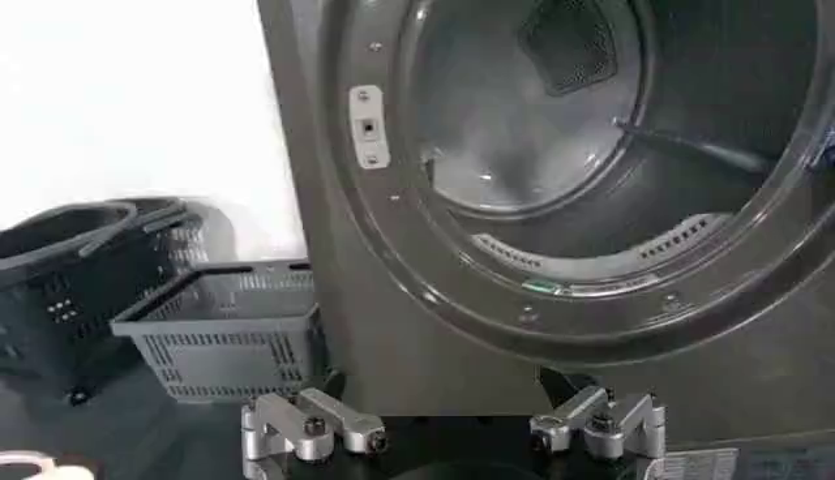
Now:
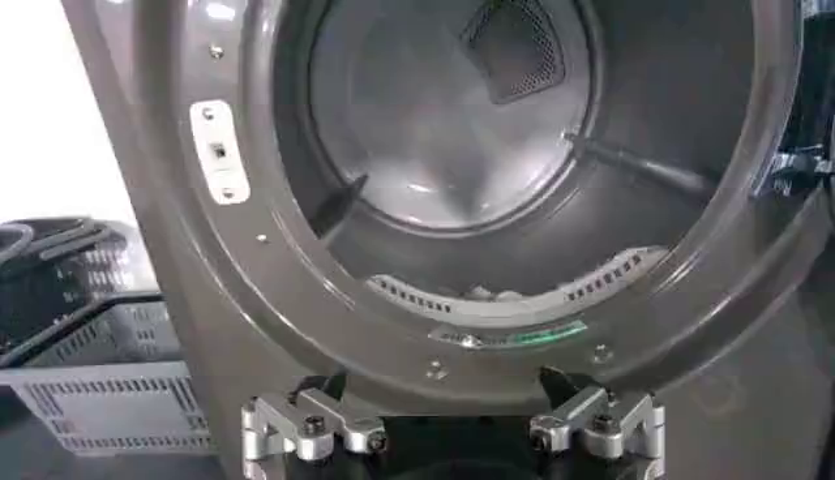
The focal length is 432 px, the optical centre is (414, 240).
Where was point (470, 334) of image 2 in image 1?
[559, 284]
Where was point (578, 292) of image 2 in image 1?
[650, 252]
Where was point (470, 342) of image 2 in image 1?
[558, 290]
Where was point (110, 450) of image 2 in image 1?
[208, 398]
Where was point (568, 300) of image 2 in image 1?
[640, 258]
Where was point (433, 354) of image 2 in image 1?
[527, 300]
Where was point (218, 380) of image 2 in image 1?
[348, 316]
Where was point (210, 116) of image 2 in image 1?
[364, 98]
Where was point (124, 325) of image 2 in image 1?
[210, 292]
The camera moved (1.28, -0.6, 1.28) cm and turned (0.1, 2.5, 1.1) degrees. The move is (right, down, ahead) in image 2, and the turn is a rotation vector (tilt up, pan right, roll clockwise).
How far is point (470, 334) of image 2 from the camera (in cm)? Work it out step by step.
Match in image 1: (559, 284)
Lens distortion: small
Corrected for the turn = (559, 284) rotated by (-0.1, -2.5, -1.1) degrees = (539, 282)
Parallax in x = 539 − 470 = 69 px
Pixels from centre = 539 − 414 = 125 px
Depth = (focal length × move right − pixels from centre × move ahead) ÷ parallax = (432 × 1.28 − 125 × 1.28) ÷ 69 = (552.96 − 160) ÷ 69 = 392.96 ÷ 69 = 5.7 cm
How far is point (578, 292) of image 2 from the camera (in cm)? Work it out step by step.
Match in image 1: (650, 252)
Lens distortion: small
Corrected for the turn = (650, 252) rotated by (-0.1, -2.5, -1.1) degrees = (626, 248)
Parallax in x = 626 − 578 = 48 px
Pixels from centre = 626 − 414 = 212 px
Depth = (focal length × move right − pixels from centre × move ahead) ÷ parallax = (432 × 1.28 − 212 × 1.28) ÷ 48 = (552.96 − 271.36) ÷ 48 = 281.6 ÷ 48 = 5.9 cm
